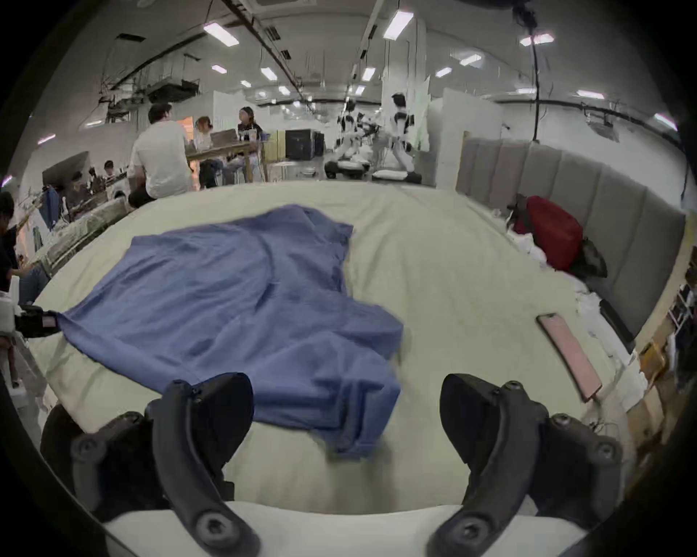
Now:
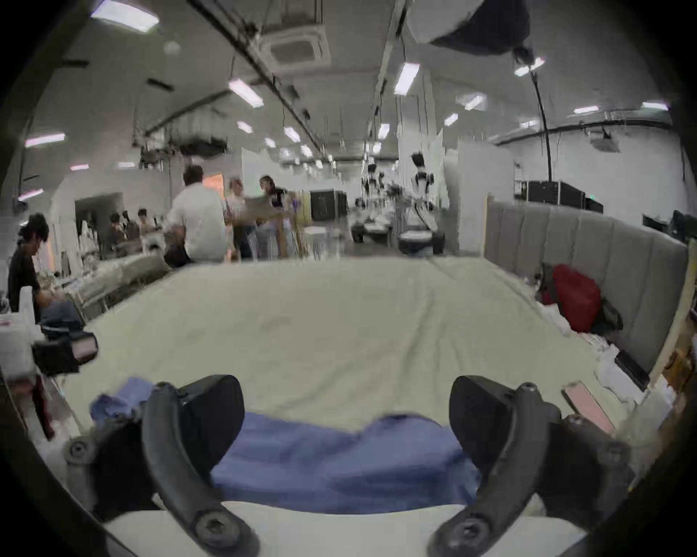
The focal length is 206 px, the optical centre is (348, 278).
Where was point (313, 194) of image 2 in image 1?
[288, 133]
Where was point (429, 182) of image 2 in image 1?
[409, 123]
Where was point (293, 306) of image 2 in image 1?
[233, 217]
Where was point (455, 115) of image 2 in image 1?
[448, 69]
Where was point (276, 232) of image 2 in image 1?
[243, 168]
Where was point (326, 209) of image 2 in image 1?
[301, 149]
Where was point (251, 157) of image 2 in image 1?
[224, 99]
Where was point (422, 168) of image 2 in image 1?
[403, 108]
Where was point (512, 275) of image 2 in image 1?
[484, 207]
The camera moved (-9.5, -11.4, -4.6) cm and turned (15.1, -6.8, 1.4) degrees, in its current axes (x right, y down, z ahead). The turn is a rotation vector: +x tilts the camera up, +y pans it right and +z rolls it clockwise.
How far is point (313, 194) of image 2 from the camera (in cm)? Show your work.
Same point in image 1: (288, 133)
Lens distortion: too large to triangulate
Estimated depth: about 720.9 cm
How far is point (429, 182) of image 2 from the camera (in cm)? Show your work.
Same point in image 1: (409, 123)
Lens distortion: too large to triangulate
Estimated depth: about 260.4 cm
